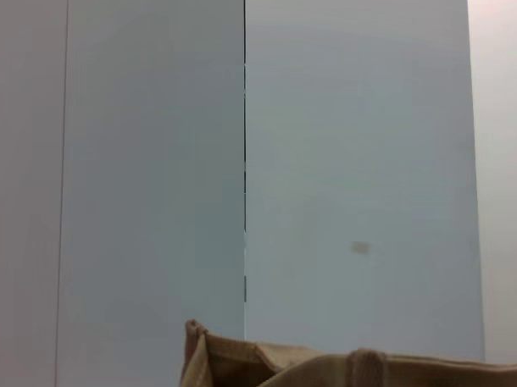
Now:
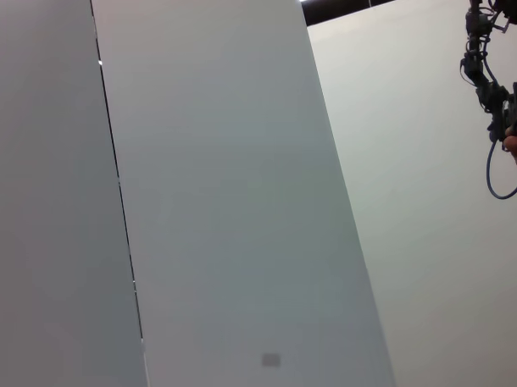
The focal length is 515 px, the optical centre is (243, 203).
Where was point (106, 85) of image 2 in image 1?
out of view
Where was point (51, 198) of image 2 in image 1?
[184, 65]
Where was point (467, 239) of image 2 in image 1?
out of view
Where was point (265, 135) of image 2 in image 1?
[397, 29]
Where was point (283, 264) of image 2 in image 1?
[389, 161]
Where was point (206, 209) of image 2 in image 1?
[322, 97]
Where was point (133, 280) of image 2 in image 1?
[245, 152]
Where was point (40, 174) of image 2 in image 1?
[178, 42]
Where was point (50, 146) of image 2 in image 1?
[190, 17]
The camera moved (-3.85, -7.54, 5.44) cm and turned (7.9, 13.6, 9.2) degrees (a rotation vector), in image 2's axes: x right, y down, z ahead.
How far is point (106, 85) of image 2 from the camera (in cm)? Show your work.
Same point in image 1: out of view, so can't triangulate
Depth by eye ≈ 91.8 cm
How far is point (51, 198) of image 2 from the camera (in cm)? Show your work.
Same point in image 1: (184, 65)
Lens distortion: small
Without the rotation = (184, 65) rotated by (-7.9, -13.6, -9.2) degrees = (41, 154)
Shift in y = 154 - 198 = -44 px
Pixels from centre = 154 - 203 = -49 px
Depth = (focal length · move down - pixels from centre · move ahead) / shift = (515 · (-7.54) - (-49) · 5.44) / (-44) = (-3883.1 - (-266.56)) / (-44) = -3616.54 / (-44) = 82.2 cm
